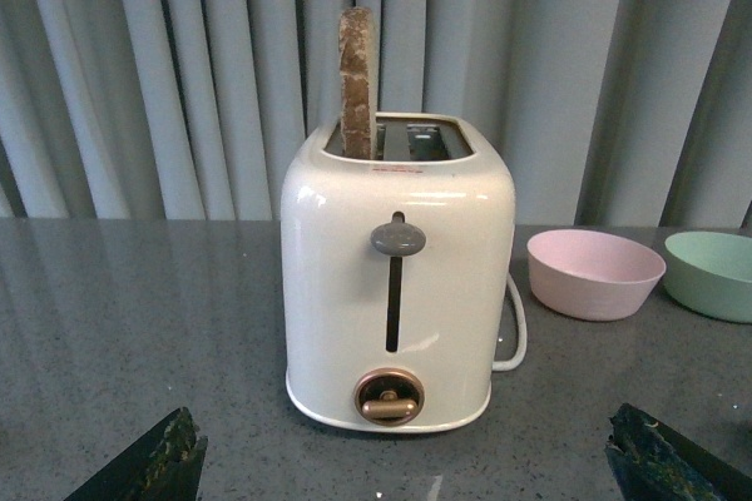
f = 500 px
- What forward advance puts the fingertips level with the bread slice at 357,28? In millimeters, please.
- 242 millimeters
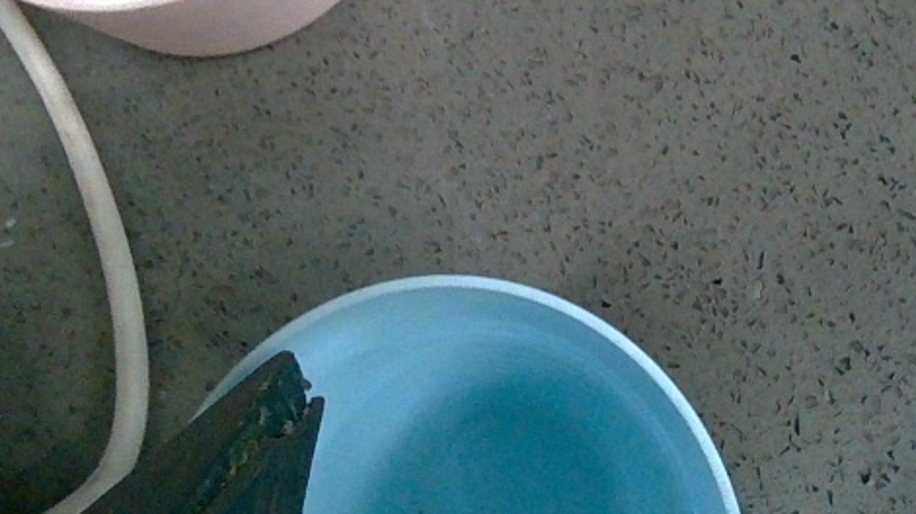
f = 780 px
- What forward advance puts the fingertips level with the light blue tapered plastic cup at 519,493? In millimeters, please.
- 42 millimeters
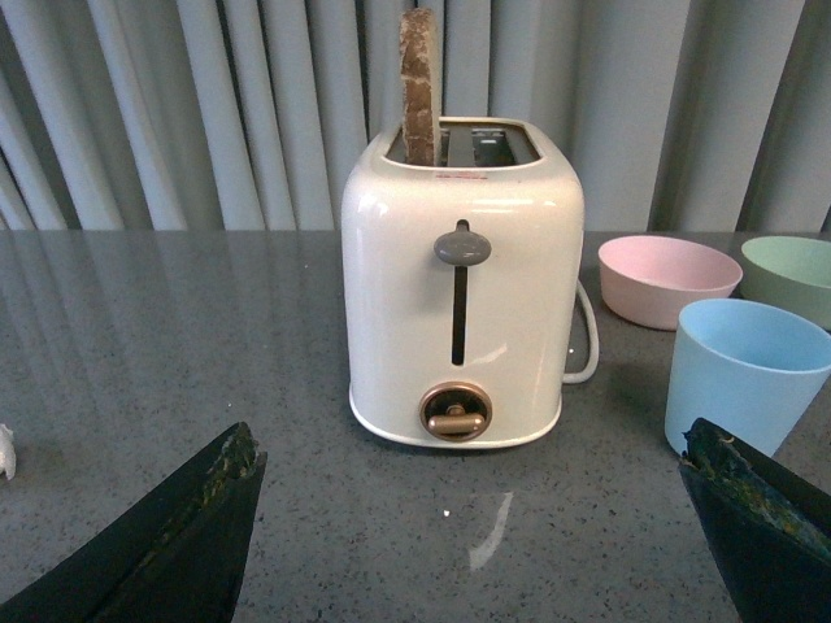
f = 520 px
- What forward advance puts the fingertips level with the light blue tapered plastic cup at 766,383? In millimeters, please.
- 124 millimeters
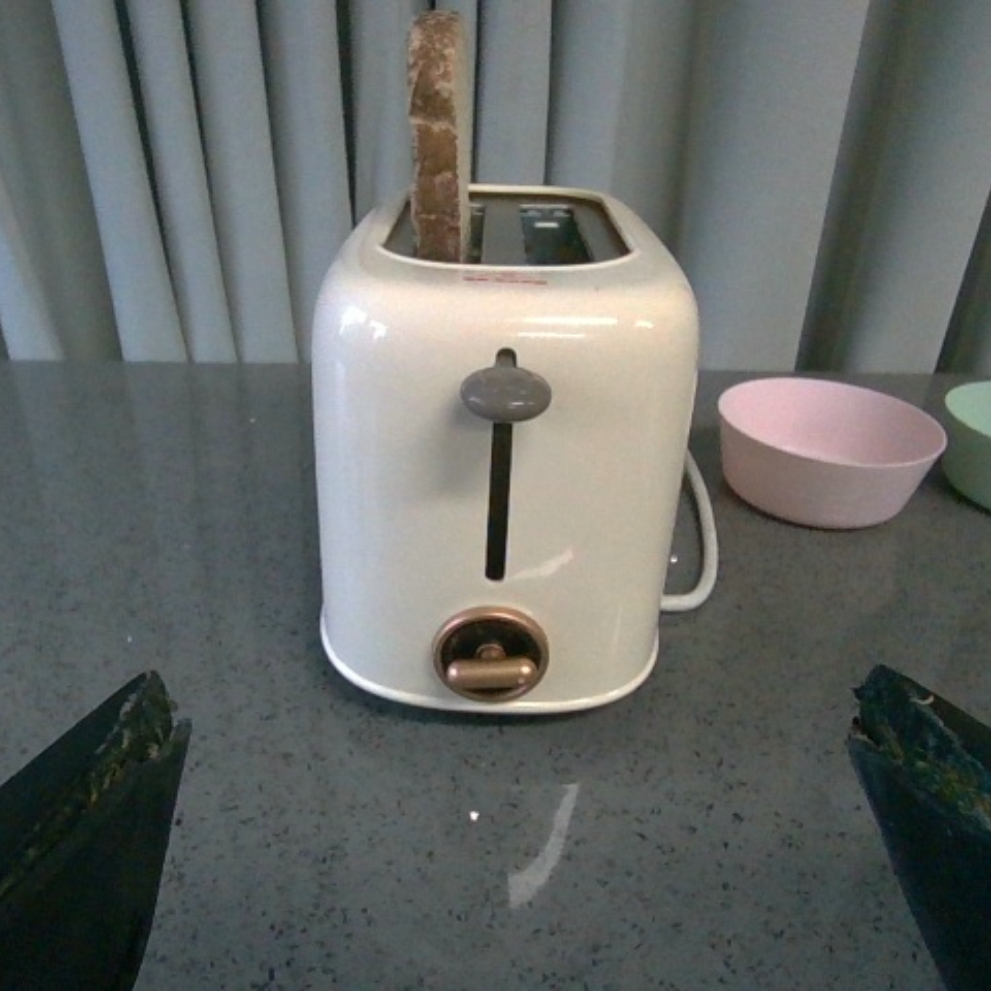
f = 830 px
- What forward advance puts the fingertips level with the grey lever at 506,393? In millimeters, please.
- 120 millimeters
